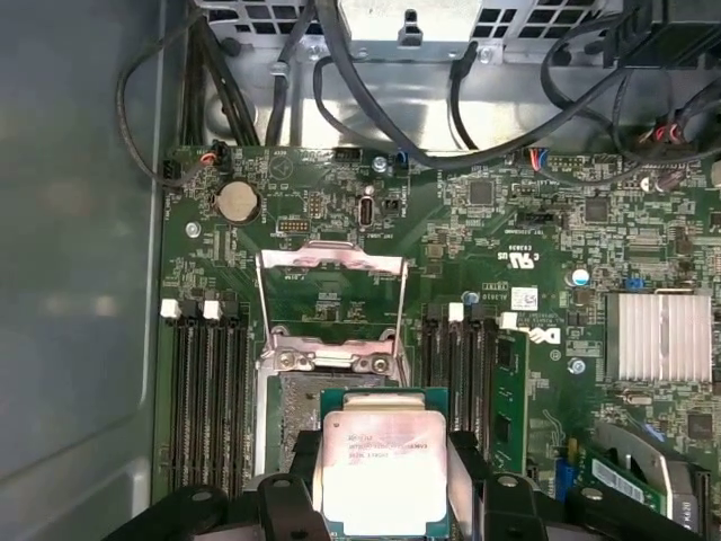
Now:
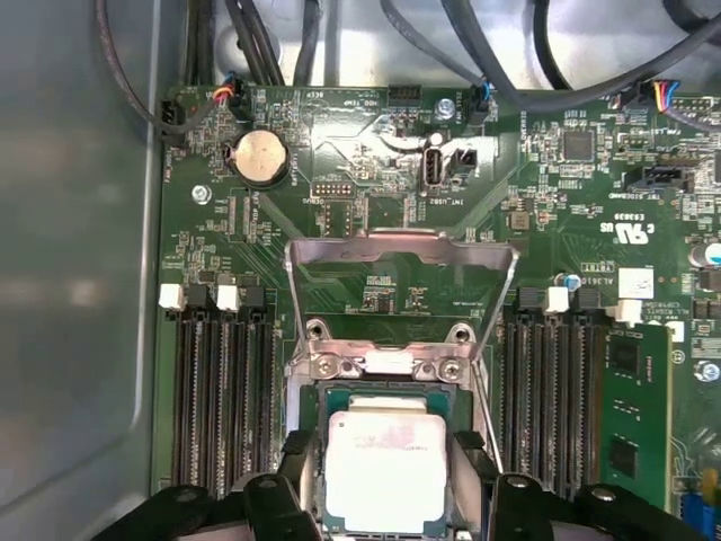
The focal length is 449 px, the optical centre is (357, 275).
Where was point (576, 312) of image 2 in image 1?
[471, 321]
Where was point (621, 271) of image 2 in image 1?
[513, 289]
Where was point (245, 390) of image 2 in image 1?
[225, 379]
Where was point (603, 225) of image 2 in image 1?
[500, 254]
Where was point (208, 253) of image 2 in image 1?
[198, 274]
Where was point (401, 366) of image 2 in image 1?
[343, 361]
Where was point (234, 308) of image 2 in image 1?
[217, 317]
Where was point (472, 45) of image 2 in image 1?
[385, 130]
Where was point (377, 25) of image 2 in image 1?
[329, 97]
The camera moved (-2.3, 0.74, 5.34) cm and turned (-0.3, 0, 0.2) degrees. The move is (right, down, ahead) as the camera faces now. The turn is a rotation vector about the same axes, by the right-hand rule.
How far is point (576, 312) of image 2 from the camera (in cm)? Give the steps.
In image 1: (471, 321)
Lens distortion: small
Corrected for the turn = (471, 321) rotated by (0.3, 0, -0.2) degrees = (471, 318)
Parallax in x = 471 - 576 = -105 px
Pixels from centre = 471 - 357 = 114 px
Depth = (focal length × move right - pixels from centre × move ahead) / parallax = (449 × (-2.3) - 114 × 5.34) / (-105) = (-1032.7 - 608.76) / (-105) = -1641.46 / (-105) = 15.6 cm
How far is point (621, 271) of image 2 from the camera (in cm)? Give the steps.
In image 1: (513, 289)
Lens distortion: small
Corrected for the turn = (513, 289) rotated by (0.3, 0, -0.2) degrees = (513, 286)
Parallax in x = 513 - 621 = -108 px
Pixels from centre = 513 - 357 = 156 px
Depth = (focal length × move right - pixels from centre × move ahead) / parallax = (449 × (-2.3) - 156 × 5.34) / (-108) = (-1032.7 - 833.04) / (-108) = -1865.74 / (-108) = 17.3 cm
